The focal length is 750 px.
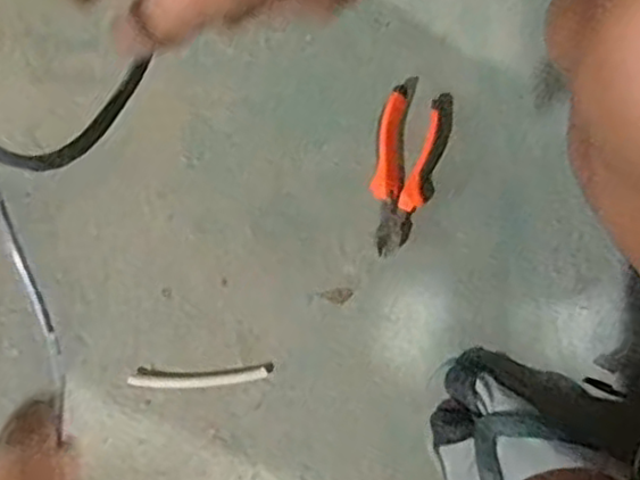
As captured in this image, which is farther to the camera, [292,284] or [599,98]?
[292,284]

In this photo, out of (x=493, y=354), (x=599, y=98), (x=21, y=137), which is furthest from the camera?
(x=21, y=137)

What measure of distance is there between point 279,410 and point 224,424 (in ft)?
0.163

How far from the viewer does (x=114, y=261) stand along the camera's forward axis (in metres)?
0.726

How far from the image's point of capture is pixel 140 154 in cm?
73.8

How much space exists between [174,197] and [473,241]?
28.7cm

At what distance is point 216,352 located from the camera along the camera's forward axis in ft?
2.318

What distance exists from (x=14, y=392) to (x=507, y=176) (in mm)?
487

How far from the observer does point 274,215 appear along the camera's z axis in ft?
2.386

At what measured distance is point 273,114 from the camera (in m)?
0.733

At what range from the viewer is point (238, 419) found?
69.7cm

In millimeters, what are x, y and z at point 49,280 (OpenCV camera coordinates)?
(-242, 34, 720)

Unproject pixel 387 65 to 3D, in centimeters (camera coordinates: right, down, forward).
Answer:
(6.5, -17.0, 71.5)

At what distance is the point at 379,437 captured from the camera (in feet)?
2.230

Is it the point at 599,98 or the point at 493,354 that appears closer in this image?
the point at 599,98

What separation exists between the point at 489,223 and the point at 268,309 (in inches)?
8.58

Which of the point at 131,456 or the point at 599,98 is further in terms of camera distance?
the point at 131,456

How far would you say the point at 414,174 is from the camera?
2.270 ft

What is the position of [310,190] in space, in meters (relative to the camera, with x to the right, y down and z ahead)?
(-0.008, -0.048, 0.725)

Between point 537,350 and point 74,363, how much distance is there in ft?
1.355

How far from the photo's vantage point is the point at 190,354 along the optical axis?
0.708 meters

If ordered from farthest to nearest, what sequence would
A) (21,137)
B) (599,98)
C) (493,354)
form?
(21,137) → (493,354) → (599,98)

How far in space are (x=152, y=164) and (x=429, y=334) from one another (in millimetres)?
308
